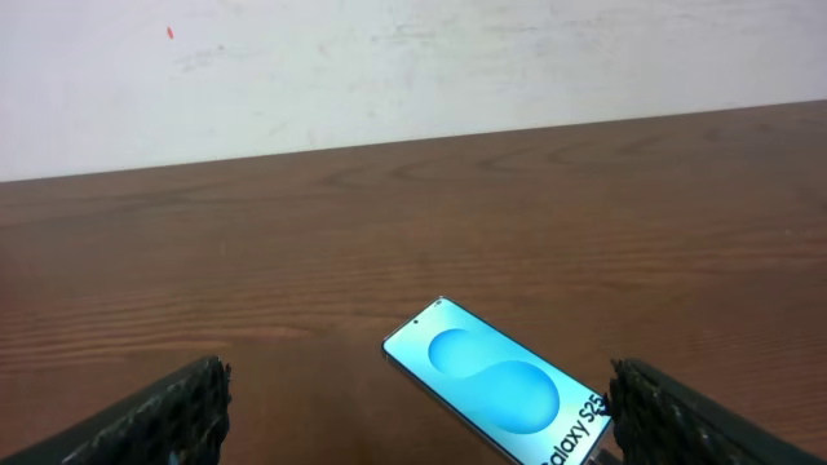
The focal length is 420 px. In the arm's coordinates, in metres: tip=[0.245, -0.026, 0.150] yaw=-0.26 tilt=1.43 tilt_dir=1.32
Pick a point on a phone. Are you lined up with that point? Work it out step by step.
Phone: at (521, 402)
Going straight down, the gripper lands: below the picture
Error right in the picture ≈ 0.058 m
Error up in the picture ≈ 0.093 m
Picture right, in the arm's axes = (cos(yaw), sin(yaw)) = (cos(-0.26), sin(-0.26)) = (0.966, -0.257)
Picture up, in the arm's axes = (-sin(yaw), cos(yaw)) = (0.257, 0.966)
Move = error right * picture right + error up * picture up = 0.058 * (0.966, -0.257) + 0.093 * (0.257, 0.966) = (0.080, 0.075) m
New position = tip + move = (0.245, -0.026) + (0.080, 0.075) = (0.325, 0.049) m
Distance to move = sqrt(0.080^2 + 0.075^2) = 0.110 m
Lined up (within 0.02 m)? 0.110 >= 0.02, so no
